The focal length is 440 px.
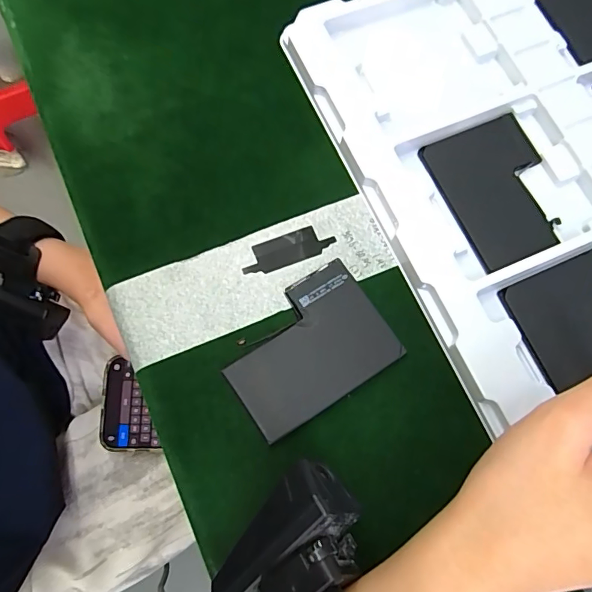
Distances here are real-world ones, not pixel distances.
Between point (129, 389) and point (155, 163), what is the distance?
0.192m

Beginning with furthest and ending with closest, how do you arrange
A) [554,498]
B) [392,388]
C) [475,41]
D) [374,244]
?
[475,41] → [374,244] → [392,388] → [554,498]

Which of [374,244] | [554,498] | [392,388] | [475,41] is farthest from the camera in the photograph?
[475,41]

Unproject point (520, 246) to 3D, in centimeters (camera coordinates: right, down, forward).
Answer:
(13.4, -2.8, 26.4)

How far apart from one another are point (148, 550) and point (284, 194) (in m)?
0.316

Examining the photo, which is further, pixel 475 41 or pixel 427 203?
pixel 475 41

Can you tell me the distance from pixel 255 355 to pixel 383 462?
8.9 cm

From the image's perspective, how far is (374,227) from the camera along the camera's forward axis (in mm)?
276

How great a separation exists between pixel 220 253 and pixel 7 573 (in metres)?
0.248

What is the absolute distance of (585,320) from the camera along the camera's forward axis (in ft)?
0.825

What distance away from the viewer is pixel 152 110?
0.305m

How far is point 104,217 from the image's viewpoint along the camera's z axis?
0.273m

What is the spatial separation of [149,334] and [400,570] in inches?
6.83

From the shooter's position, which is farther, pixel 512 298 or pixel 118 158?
pixel 118 158

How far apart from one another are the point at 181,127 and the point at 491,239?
8.11 inches

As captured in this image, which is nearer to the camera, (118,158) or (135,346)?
(135,346)

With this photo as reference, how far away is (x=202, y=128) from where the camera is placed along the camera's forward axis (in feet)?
0.991

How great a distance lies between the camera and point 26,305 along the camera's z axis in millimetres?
378

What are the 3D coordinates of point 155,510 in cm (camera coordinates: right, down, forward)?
(-11.8, 18.2, 35.7)

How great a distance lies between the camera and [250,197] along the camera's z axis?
0.282 m

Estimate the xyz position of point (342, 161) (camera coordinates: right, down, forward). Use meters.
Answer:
(0.030, -0.082, 0.291)

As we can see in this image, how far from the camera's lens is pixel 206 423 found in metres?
0.230

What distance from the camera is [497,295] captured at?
10.15 inches
